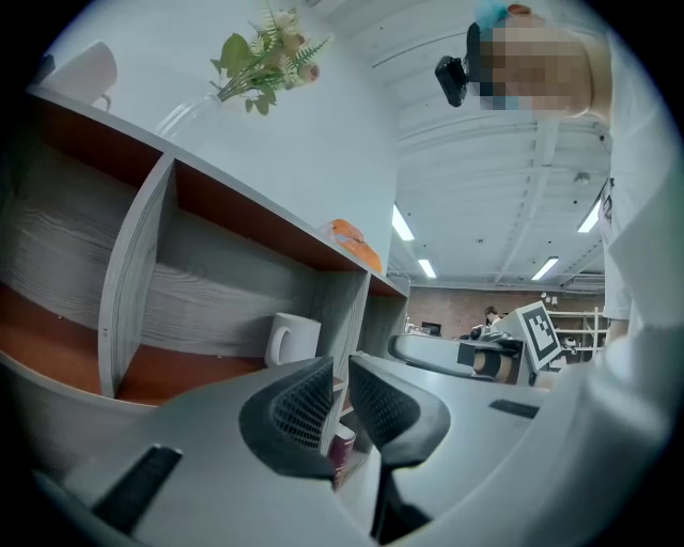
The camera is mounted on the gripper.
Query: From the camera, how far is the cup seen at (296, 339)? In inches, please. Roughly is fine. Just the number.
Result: 9
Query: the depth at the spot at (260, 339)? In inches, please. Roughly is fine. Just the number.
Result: 11
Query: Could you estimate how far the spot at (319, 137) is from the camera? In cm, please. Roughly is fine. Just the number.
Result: 36
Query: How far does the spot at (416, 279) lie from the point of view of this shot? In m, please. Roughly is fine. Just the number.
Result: 4.50
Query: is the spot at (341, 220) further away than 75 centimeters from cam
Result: No
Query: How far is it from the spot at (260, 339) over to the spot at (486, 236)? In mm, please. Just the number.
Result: 3177
